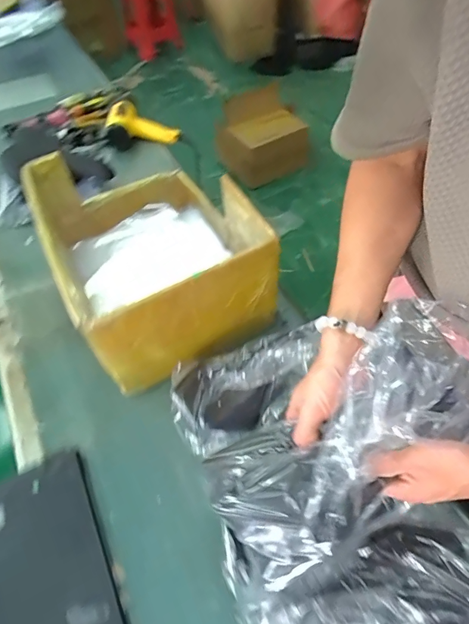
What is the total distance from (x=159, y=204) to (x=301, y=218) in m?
1.278

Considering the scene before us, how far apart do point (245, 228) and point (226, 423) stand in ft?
0.978

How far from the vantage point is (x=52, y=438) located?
1.996 ft

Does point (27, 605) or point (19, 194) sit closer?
point (27, 605)

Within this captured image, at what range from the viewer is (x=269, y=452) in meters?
0.388

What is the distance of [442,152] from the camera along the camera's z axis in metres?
0.277

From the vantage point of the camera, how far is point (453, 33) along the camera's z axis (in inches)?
8.90

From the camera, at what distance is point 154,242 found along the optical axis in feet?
2.801

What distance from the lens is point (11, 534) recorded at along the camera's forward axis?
51.8 centimetres

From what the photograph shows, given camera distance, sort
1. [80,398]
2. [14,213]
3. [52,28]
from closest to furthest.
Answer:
[80,398] < [14,213] < [52,28]

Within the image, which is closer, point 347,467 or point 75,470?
point 347,467

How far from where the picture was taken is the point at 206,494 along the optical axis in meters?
0.567

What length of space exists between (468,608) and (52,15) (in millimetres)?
2534

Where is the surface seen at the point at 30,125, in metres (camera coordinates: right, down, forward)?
(-0.571, -0.522, 1.090)

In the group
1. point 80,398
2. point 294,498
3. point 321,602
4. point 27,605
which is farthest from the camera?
point 80,398

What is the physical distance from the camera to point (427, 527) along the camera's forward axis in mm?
471

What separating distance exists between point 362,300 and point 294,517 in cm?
22.3

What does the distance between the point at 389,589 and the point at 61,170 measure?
811mm

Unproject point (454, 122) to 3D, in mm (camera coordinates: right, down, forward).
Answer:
(146, -127, 259)

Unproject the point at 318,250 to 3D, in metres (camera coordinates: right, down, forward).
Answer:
(0.403, -0.297, 1.864)

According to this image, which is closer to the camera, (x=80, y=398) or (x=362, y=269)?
(x=362, y=269)

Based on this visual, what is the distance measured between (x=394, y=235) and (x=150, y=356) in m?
0.368

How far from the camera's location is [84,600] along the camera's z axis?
20.11 inches
